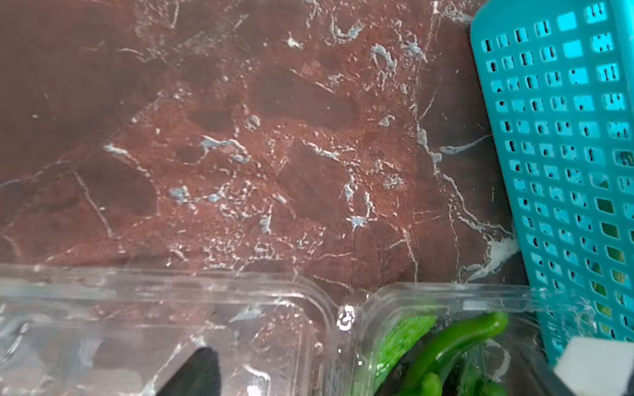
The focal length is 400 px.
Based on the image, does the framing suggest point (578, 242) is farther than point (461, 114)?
No

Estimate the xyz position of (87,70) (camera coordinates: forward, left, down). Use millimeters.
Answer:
(151, 83, -45)

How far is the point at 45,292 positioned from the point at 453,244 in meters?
0.184

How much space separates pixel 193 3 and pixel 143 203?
3.05 inches

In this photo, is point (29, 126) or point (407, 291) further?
point (407, 291)

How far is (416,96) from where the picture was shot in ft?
0.672

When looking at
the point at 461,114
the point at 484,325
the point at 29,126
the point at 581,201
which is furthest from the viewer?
the point at 461,114

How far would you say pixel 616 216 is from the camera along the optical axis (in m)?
0.151

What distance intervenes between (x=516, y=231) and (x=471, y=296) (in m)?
0.049

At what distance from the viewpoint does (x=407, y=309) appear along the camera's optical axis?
0.212 metres

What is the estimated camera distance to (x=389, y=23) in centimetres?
19.5

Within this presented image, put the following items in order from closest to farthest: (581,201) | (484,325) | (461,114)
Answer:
1. (581,201)
2. (484,325)
3. (461,114)

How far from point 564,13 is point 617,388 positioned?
11.9 centimetres

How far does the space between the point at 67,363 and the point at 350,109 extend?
144mm

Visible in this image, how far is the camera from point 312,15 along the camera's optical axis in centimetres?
17.9

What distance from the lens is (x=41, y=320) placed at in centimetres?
15.7

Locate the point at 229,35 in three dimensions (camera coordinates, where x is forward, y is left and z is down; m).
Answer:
(0.167, 0.036, -0.065)

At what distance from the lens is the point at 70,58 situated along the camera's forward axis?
14.9 centimetres

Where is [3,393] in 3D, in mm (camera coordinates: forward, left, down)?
(156, 103, 59)

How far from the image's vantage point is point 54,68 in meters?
0.148

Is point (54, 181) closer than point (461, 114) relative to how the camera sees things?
Yes

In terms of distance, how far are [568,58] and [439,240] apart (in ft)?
0.360

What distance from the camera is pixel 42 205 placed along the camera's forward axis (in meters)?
0.152
